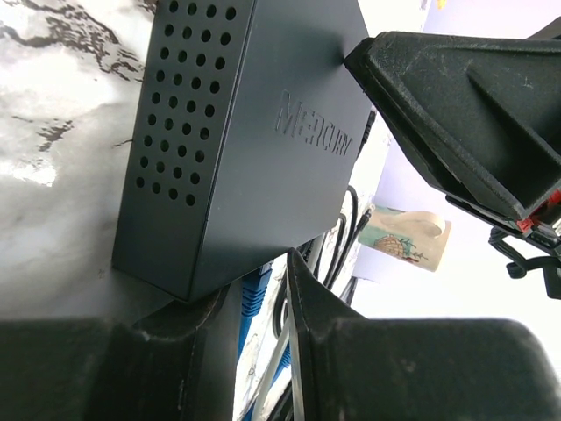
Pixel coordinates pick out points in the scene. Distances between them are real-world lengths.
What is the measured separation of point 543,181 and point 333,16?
0.309ft

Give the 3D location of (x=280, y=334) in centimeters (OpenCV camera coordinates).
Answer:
(-0.2, 9.0, 25.9)

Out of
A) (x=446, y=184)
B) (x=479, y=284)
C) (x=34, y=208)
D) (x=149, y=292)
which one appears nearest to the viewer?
(x=34, y=208)

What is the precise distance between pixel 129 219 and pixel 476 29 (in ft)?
2.227

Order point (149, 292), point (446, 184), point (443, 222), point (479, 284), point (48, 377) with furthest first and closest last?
point (479, 284), point (443, 222), point (446, 184), point (149, 292), point (48, 377)

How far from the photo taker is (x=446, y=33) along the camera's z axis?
0.583 meters

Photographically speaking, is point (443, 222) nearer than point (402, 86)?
No

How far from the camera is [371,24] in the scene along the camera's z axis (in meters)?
0.253

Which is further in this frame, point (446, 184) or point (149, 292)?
point (446, 184)

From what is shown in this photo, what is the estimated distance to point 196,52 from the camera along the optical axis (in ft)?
0.233

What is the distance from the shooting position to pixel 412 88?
11.5cm

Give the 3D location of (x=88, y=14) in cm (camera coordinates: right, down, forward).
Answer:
(-3.6, -3.7, 6.3)

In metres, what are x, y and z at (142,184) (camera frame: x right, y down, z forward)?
(-0.034, -0.007, 0.082)

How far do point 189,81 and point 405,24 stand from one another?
0.412 metres

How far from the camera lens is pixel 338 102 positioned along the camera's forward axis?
0.449 feet

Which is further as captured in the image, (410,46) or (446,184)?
(446,184)

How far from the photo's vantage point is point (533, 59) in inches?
4.65

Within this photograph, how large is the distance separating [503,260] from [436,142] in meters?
0.622

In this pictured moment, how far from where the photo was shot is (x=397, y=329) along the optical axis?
33 mm

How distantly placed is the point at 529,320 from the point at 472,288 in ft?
0.354

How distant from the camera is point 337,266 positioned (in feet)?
1.246

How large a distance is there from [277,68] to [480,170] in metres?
0.081

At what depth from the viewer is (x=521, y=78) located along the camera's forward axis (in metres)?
0.119
